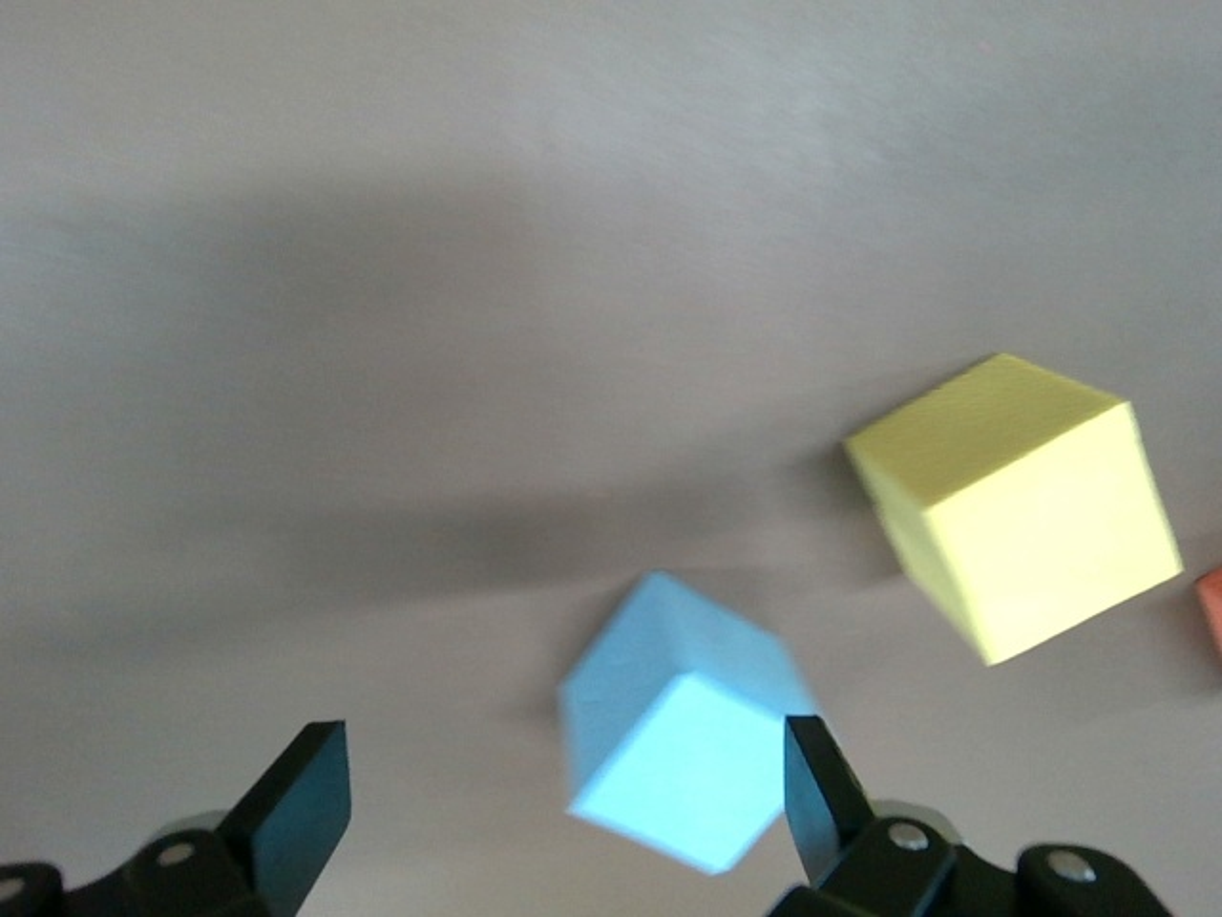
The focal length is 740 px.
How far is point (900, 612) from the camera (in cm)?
28.4
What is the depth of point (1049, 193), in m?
0.234
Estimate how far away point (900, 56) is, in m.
0.217
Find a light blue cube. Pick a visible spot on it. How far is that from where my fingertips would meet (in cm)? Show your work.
Where the fingertips would meet: pixel (567, 730), depth ~ 16.4 cm
Light blue cube: pixel (678, 749), depth ~ 22.3 cm
Ahead = object depth - fingertip depth = 22.3 - 16.4 = 5.9 cm
Right of the fingertips ~ 3.0 cm
Down from the fingertips ~ 2.8 cm
Total distance = sqrt(ahead**2 + right**2 + down**2) = sqrt(5.9**2 + 3.0**2 + 2.8**2) = 7.2 cm
